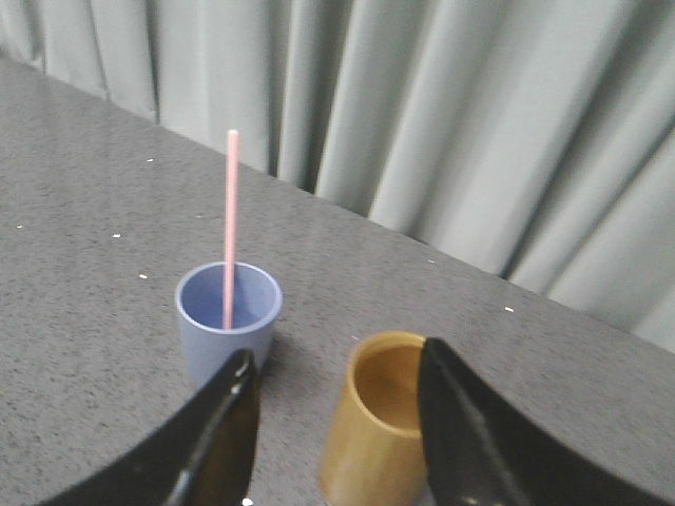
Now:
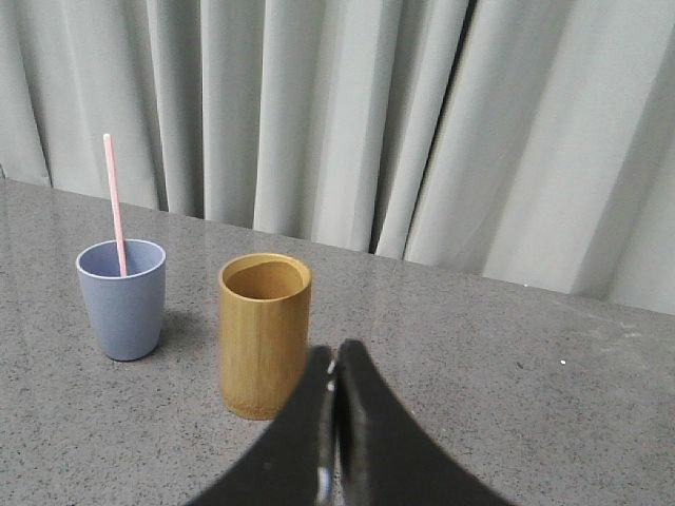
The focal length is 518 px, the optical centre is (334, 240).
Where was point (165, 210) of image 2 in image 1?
[274, 175]
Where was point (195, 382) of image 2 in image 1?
[290, 451]
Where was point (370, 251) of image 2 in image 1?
[506, 275]
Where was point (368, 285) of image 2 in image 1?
[502, 332]
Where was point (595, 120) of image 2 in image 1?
out of view
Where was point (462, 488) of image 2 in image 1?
on the gripper
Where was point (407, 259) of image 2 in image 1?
[553, 298]
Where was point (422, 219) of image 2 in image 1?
[587, 260]
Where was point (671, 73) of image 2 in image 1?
out of view
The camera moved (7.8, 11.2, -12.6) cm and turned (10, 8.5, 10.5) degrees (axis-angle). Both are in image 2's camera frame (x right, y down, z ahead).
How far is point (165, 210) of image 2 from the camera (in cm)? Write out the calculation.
Same point in image 1: (274, 175)
Lens distortion: small
Without the rotation = (274, 175) rotated by (-10, -8.5, -10.5) degrees = (192, 284)
Shift in y = 284 − 210 = 74 px
Pixels from centre = 284 − 240 = 44 px
Depth = (focal length × move down − pixels from centre × move ahead) / shift = (518 × 11.2 − 44 × (-12.6)) / 74 = (5801.6 − (-554.4)) / 74 = 6356 / 74 = 85.9 cm
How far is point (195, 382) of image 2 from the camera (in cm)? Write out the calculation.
Same point in image 1: (290, 451)
Lens distortion: small
Without the rotation = (290, 451) rotated by (-10, -8.5, -10.5) degrees = (256, 584)
Shift in y = 584 − 382 = 202 px
Pixels from centre = 584 − 240 = 344 px
Depth = (focal length × move down − pixels from centre × move ahead) / shift = (518 × 11.2 − 344 × (-12.6)) / 202 = (5801.6 − (-4334.4)) / 202 = 10136 / 202 = 50.2 cm
